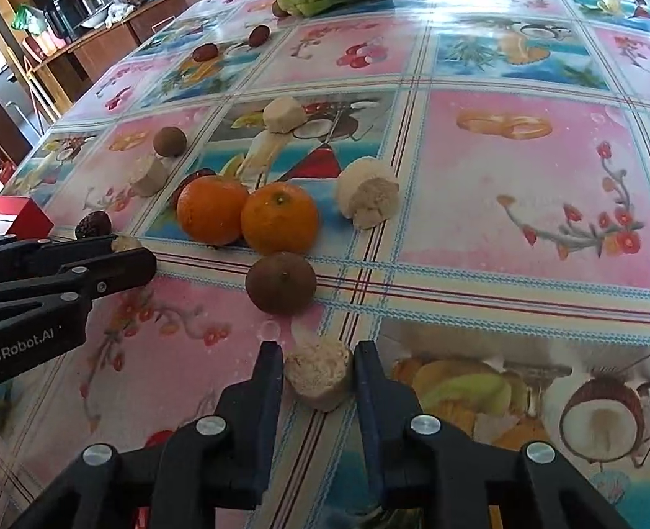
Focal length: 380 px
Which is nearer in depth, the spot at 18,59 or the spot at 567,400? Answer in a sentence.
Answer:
The closer one is the spot at 567,400.
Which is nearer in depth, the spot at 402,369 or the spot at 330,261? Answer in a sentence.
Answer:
The closer one is the spot at 402,369.
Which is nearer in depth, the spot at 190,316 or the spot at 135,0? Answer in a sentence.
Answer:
The closer one is the spot at 190,316.
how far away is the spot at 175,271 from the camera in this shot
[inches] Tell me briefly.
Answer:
7.1 inches, roughly.
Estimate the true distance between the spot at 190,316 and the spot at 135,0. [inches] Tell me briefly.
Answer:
approx 63.0 inches
